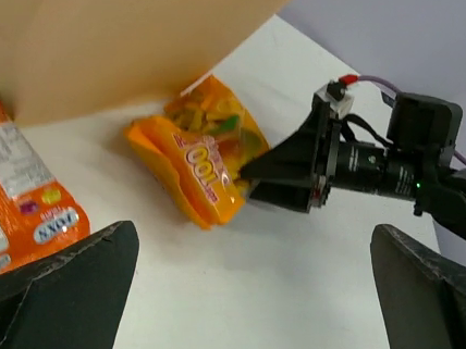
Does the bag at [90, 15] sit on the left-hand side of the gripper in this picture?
Yep.

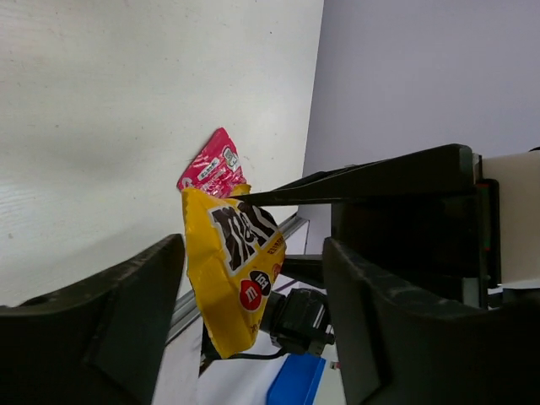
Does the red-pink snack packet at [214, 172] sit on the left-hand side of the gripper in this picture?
Yep.

